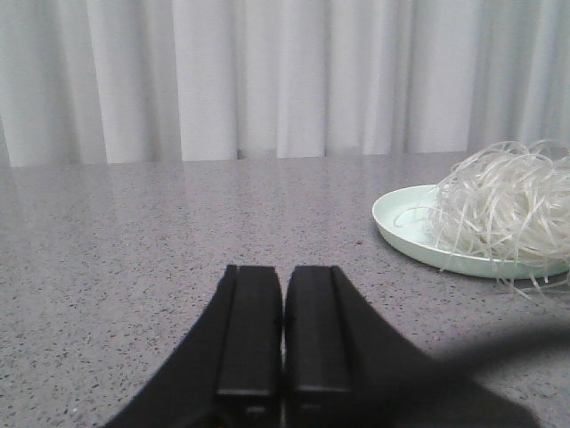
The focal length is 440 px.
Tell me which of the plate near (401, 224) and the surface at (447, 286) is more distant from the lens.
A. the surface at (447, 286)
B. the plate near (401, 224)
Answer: B
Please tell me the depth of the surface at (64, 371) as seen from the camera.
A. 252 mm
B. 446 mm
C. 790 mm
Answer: A
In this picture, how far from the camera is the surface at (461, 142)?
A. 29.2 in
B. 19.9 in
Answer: A
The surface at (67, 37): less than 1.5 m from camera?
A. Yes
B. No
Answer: A
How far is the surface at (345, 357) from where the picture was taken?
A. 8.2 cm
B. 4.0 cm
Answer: A
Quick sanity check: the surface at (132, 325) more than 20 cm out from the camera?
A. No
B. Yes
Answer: B
